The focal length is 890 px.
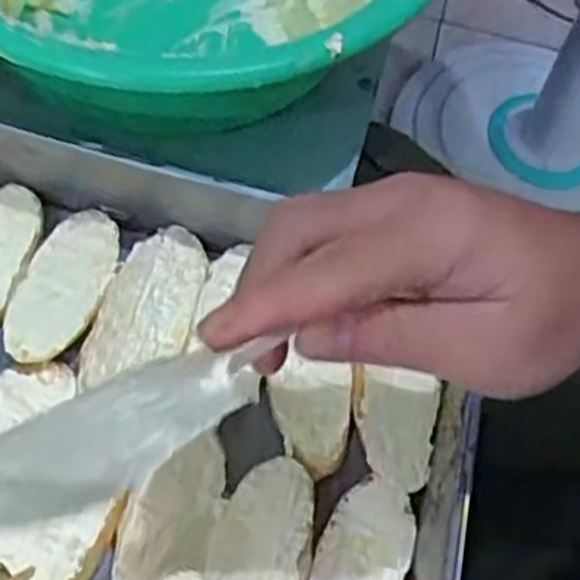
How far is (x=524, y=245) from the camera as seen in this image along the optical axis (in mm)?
270

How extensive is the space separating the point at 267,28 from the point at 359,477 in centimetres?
27.1

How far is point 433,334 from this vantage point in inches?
10.58

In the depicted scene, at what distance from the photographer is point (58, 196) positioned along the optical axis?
1.486 feet

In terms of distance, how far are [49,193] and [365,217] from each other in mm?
238

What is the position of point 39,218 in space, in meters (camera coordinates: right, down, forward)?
(-0.128, -0.036, 0.442)

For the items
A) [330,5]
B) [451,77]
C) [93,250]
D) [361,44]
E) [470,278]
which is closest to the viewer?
[470,278]

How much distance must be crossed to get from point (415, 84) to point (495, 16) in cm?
22.5

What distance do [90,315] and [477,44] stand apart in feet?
3.56

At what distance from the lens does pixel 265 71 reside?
37.7 cm

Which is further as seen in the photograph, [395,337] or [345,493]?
[345,493]

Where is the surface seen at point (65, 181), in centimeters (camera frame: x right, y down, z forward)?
(-11.4, -5.5, 43.9)

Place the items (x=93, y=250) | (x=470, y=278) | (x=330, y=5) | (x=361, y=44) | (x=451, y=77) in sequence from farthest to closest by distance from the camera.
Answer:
(x=451, y=77) → (x=330, y=5) → (x=93, y=250) → (x=361, y=44) → (x=470, y=278)

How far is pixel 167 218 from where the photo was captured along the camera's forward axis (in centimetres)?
44.7

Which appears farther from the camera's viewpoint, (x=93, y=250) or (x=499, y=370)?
(x=93, y=250)

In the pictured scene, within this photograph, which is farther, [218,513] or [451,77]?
[451,77]

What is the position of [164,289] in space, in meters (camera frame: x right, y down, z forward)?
(-0.062, -0.001, 0.434)

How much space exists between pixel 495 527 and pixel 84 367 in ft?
0.69

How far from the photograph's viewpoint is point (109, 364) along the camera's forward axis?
41.4 centimetres

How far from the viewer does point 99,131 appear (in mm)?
486

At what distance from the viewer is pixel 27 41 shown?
367 mm

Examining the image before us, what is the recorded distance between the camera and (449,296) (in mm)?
267

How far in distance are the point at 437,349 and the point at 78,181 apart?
0.766ft
